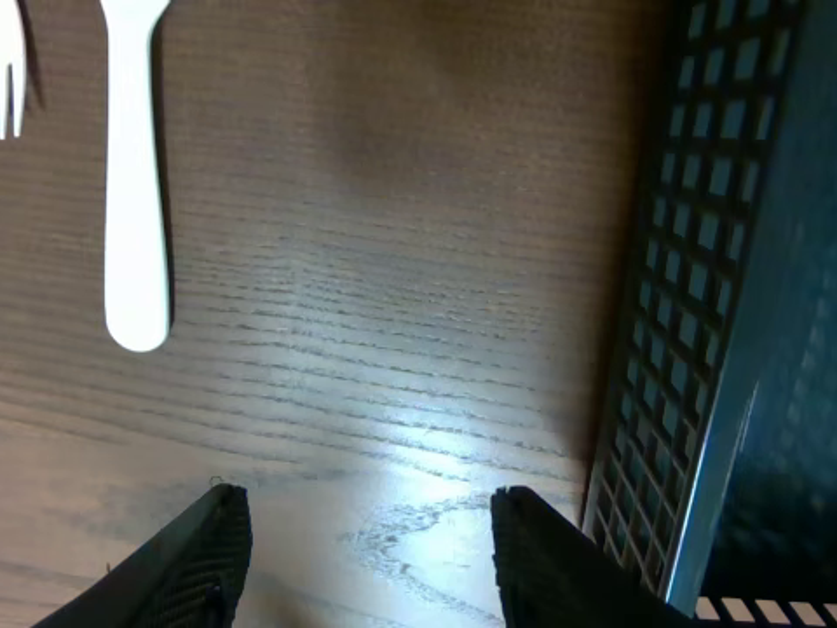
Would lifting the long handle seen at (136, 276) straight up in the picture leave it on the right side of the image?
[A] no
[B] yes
A

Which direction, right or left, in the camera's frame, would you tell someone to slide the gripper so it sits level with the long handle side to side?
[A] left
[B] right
A

